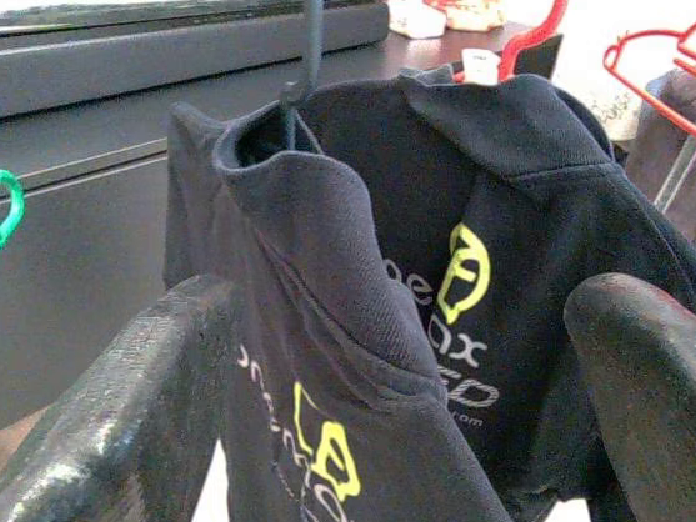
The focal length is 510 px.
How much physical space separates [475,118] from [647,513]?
21.2 cm

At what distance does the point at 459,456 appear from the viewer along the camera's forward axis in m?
0.140

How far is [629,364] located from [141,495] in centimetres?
7.2

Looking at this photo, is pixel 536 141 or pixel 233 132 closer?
pixel 233 132

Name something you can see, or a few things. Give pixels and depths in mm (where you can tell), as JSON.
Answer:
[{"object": "shirt", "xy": [329, 346], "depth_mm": 161}, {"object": "dark hanger", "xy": [314, 43]}]

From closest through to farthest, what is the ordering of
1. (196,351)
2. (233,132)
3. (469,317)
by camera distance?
(196,351), (233,132), (469,317)

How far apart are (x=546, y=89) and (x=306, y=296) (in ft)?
0.524

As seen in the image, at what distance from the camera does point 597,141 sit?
0.769 ft

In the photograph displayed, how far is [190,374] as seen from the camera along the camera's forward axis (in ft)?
0.244

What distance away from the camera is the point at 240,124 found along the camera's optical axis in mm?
194

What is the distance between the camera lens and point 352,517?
240 mm

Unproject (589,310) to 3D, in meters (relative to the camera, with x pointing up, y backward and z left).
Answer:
(-0.009, -0.092, -0.045)

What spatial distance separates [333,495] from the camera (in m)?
0.253

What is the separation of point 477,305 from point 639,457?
21.0 centimetres

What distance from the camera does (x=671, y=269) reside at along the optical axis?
204 millimetres

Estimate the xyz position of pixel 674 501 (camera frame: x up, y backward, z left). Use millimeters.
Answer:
(-34, -68, -46)

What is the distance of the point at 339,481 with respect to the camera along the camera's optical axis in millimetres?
232

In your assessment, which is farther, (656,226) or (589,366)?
(656,226)
